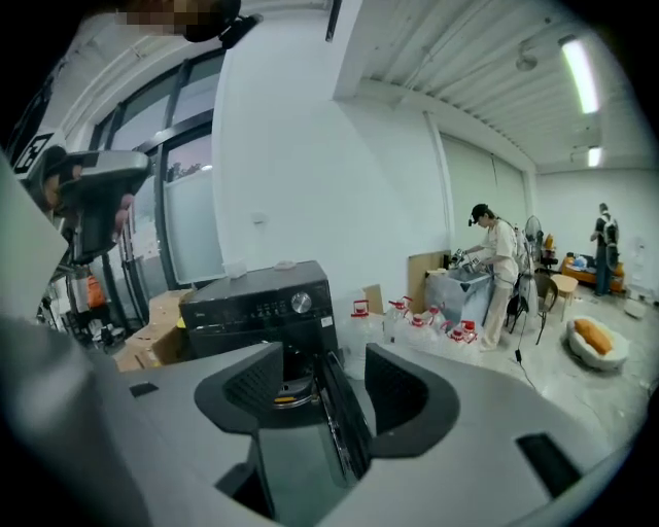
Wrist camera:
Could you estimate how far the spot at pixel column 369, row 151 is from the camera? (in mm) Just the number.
1173
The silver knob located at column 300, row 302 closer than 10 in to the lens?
Nope
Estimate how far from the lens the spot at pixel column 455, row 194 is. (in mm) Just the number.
1516
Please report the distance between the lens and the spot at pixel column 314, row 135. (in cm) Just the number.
108.0
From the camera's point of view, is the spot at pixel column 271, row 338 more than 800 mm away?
Nope
